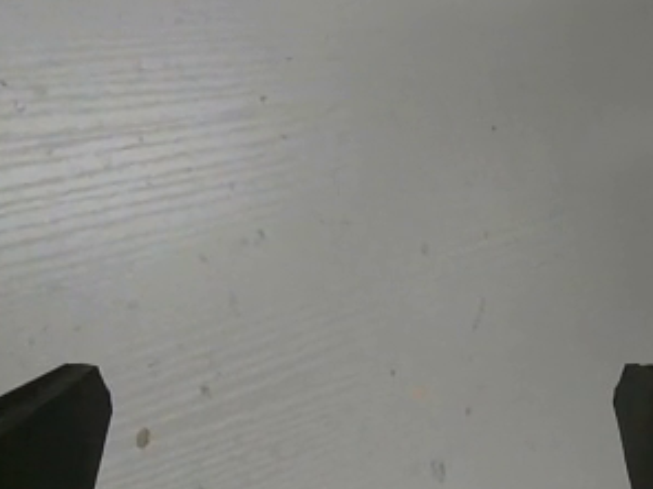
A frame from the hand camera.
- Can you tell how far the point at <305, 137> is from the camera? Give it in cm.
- About 31.8 cm.
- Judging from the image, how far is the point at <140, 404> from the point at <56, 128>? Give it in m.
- About 0.088 m.
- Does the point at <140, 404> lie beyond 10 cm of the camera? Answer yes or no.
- Yes.
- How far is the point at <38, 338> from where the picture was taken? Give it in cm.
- About 25.4 cm.
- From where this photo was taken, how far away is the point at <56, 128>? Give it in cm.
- About 27.4 cm.
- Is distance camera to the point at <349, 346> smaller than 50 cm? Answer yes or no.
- Yes.
